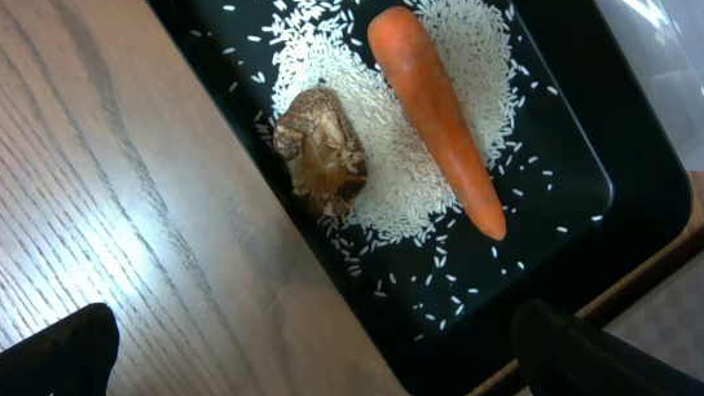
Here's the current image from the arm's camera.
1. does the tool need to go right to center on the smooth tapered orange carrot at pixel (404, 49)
yes
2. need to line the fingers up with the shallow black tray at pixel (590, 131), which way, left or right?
Right!
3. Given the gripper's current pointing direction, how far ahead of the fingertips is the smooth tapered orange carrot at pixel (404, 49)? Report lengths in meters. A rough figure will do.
0.14 m from the fingertips.
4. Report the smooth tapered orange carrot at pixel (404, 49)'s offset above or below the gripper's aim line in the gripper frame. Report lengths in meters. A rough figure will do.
Go 0.04 m up.
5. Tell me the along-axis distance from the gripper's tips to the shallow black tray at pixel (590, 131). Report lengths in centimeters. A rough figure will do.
17 cm in the pointing direction.
